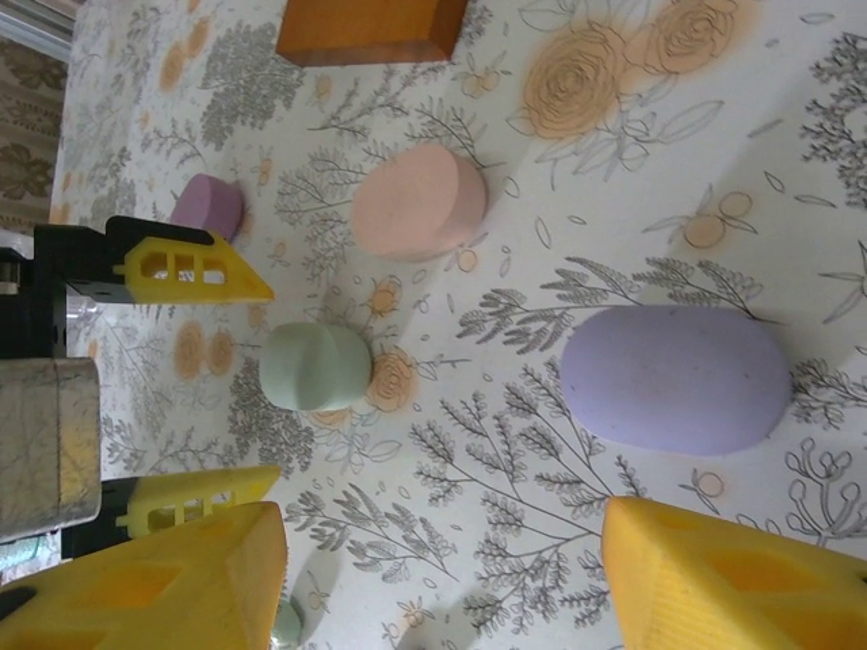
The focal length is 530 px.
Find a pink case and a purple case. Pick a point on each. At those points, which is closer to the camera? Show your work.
Pink case: pixel (420, 201), depth ~ 20.3 cm
Purple case: pixel (678, 379), depth ~ 13.8 cm
Compare the depths: 13.8 < 20.3
Closer to the camera: purple case
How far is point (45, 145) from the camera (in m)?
0.654
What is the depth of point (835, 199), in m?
0.143
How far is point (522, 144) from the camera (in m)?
0.208
